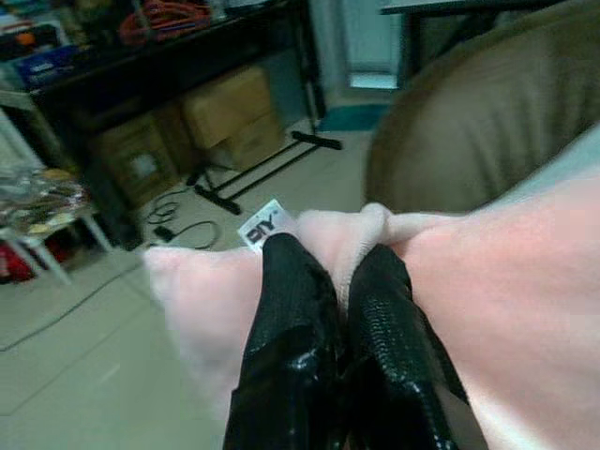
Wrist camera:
Q1. Find the depth of the spot at <36, 202>. (in mm)
A1. Approx. 1320 mm.

Q2. Find the depth of the spot at <466, 268>. (in mm)
A2. Approx. 87 mm.

Q3. Find the depth of the spot at <539, 335>. (in mm)
A3. Approx. 80 mm.

Q4. Find the depth of the spot at <532, 262>. (in mm)
A4. Approx. 82 mm.

